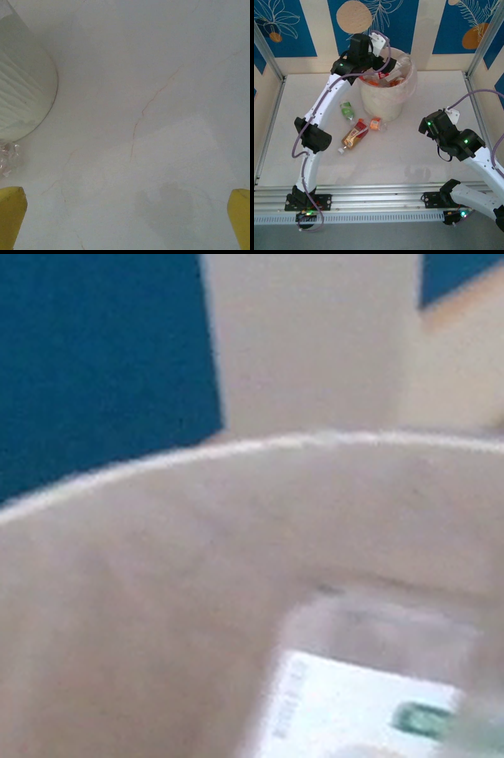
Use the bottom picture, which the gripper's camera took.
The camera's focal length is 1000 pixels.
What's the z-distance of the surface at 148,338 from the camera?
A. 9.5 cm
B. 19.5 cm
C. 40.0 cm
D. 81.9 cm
C
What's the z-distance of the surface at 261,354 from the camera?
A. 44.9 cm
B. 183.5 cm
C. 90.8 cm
A
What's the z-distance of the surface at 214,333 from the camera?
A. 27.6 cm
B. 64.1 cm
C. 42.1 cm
C
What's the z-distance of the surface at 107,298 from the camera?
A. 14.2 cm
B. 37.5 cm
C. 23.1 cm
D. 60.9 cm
B
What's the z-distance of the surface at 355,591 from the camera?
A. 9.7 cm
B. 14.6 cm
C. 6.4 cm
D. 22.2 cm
D
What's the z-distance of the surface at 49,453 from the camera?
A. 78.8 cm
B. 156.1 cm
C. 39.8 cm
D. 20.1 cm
C
